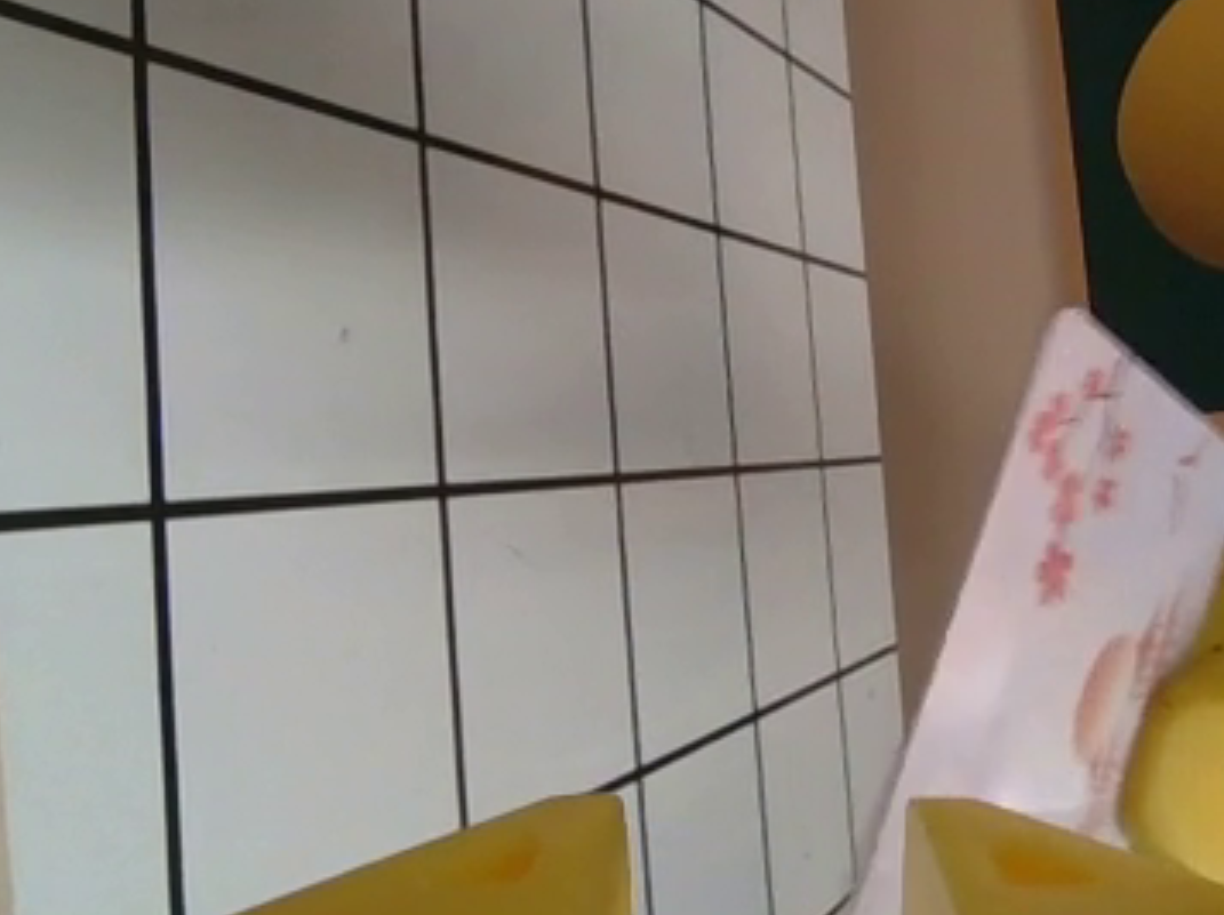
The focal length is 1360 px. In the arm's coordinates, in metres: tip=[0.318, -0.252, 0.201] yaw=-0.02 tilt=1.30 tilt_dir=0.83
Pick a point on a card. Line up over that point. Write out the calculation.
Card: pixel (1081, 563)
Going straight down, the gripper lands: left of the picture
Offset right in the picture ≈ 0.027 m
Offset up in the picture ≈ 0.024 m
Picture right, in the arm's axes = (cos(yaw), sin(yaw)) = (cos(-0.02), sin(-0.02)) = (1.000, -0.020)
Picture up, in the arm's axes = (-sin(yaw), cos(yaw)) = (0.020, 1.000)
Move = offset right × picture right + offset up × picture up = 0.027 × (1.000, -0.020) + 0.024 × (0.020, 1.000) = (0.027, 0.023) m
Target = tip + move = (0.318, -0.252) + (0.027, 0.023) = (0.345, -0.229) m
Distance to move = √(0.027² + 0.023²) = 0.035 m
Lined up to begin with (within 0.02 m)? 0.035 ≥ 0.02, so no
